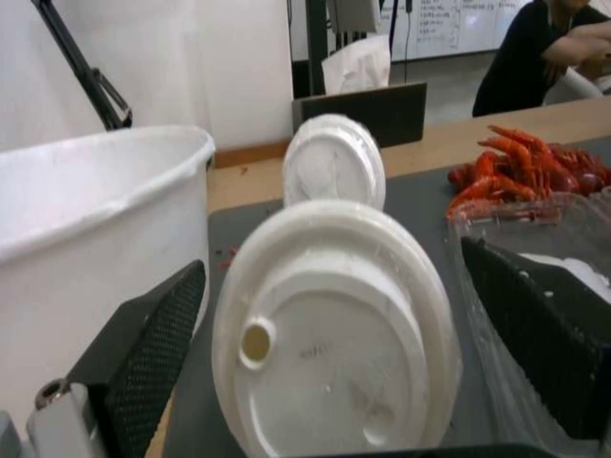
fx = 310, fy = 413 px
- By what amount is the spot at (x=269, y=93) deeper than the spot at (x=139, y=158)? Tell me briefly.
- That's about 271mm.
- By what amount is the spot at (x=373, y=100) deeper than the spot at (x=289, y=249)? Tell me briefly.
- That's about 419mm.
- By what amount is the spot at (x=395, y=150) deeper than the spot at (x=322, y=441)? Tell me briefly.
- That's about 432mm.
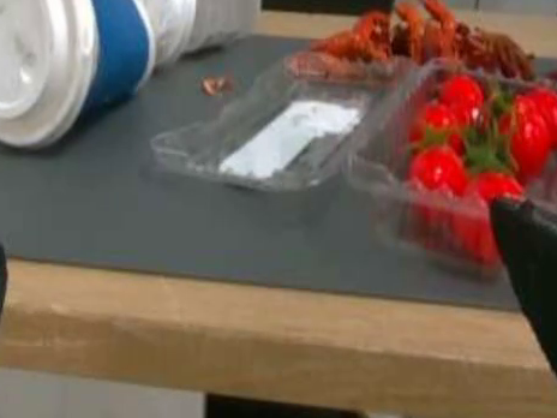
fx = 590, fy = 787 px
- By what amount is the spot at (x=402, y=126) deeper than the spot at (x=553, y=342)? Tell me briefly.
- That's about 229mm.
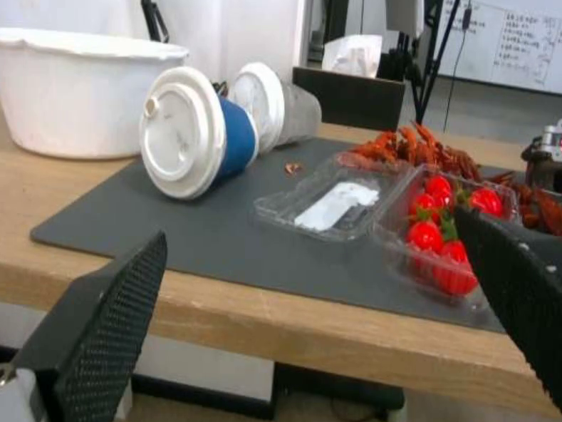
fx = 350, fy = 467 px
- By what amount is the spot at (x=44, y=202) deeper than the spot at (x=509, y=381)? Tell me briefly.
- That's about 94mm.
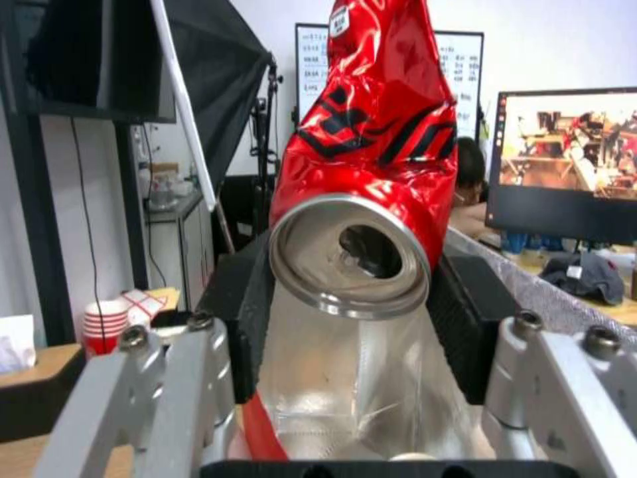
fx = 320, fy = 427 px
- By what amount is the spot at (x=592, y=32) deeper than the spot at (x=119, y=293)? Tell me briefly.
- That's about 1496mm.
